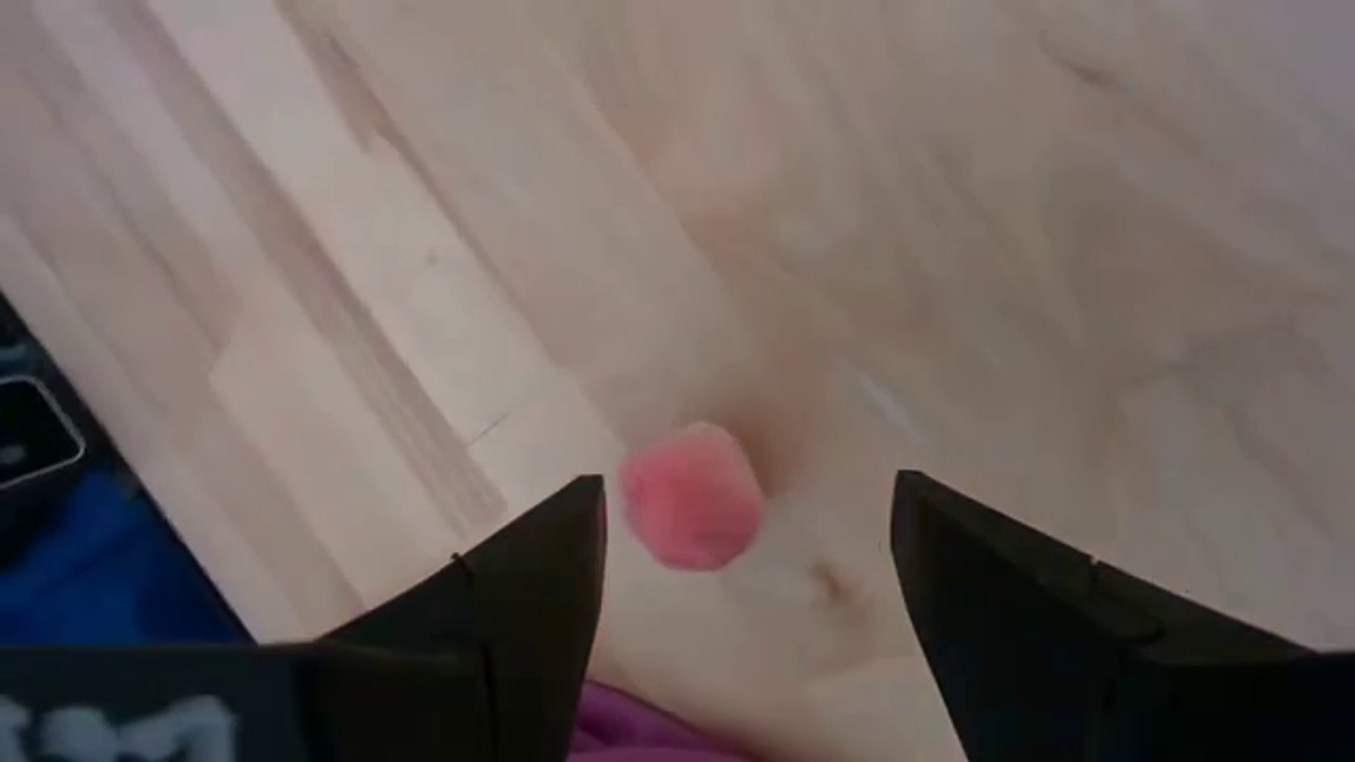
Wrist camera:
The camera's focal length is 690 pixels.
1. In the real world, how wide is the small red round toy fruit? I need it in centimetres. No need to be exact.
3 cm
